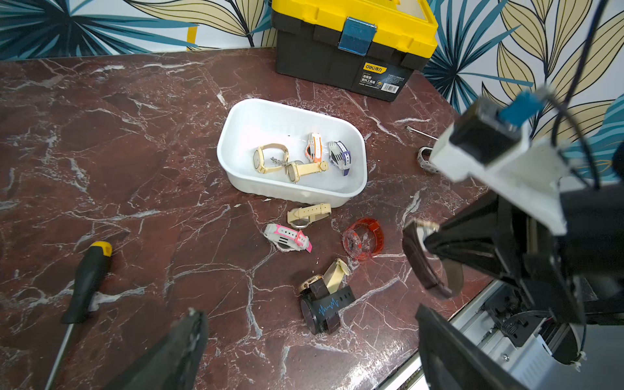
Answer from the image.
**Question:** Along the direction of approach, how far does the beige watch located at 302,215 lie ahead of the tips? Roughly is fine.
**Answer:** 23 centimetres along the approach axis.

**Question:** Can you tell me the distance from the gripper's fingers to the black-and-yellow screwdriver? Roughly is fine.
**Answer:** I estimate 31 centimetres.

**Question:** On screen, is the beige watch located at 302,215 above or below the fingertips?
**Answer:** The beige watch located at 302,215 appears above the fingertips in the image.

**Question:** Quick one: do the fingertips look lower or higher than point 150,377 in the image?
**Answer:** In the image, the fingertips appear higher than point 150,377.

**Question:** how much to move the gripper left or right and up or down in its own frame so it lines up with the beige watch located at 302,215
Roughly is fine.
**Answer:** You'd move 1 centimetre left and 10 centimetres down.

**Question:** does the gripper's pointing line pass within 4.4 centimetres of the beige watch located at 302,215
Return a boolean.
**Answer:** False

